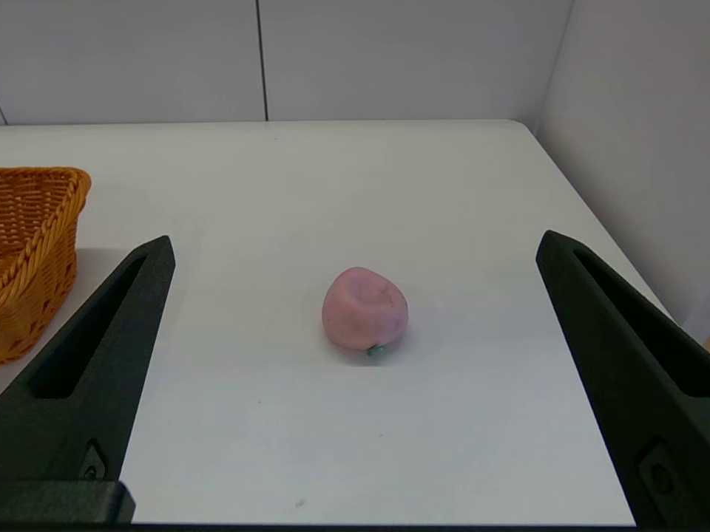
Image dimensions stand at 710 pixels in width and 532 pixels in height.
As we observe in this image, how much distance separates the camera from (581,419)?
310 millimetres

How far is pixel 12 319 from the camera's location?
0.964ft

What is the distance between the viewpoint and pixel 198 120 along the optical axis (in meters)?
0.683

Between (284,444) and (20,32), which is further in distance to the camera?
(20,32)

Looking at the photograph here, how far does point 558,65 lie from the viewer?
0.661 meters

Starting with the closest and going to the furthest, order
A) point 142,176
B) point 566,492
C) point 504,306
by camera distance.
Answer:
point 566,492
point 504,306
point 142,176

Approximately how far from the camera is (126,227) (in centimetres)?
46.6

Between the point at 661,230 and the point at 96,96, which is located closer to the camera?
the point at 661,230

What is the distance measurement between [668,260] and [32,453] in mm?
495

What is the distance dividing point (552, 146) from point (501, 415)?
1.577 feet

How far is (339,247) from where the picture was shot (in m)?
0.448

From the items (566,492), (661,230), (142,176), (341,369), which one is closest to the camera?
(566,492)

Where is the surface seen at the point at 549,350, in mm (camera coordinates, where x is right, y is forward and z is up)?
(138, 355, -61)

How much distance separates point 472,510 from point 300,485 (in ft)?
0.307

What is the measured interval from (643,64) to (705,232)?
186mm

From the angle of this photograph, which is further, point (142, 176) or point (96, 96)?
point (96, 96)

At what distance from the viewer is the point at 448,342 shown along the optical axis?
358 mm

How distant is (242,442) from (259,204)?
0.283m

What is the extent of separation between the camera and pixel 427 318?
0.377 meters

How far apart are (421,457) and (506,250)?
0.232 metres

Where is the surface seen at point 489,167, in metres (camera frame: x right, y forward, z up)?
(0.158, 0.586, 0.118)

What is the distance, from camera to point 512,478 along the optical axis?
0.277 m

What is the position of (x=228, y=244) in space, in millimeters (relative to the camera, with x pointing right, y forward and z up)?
(-121, 448, 20)
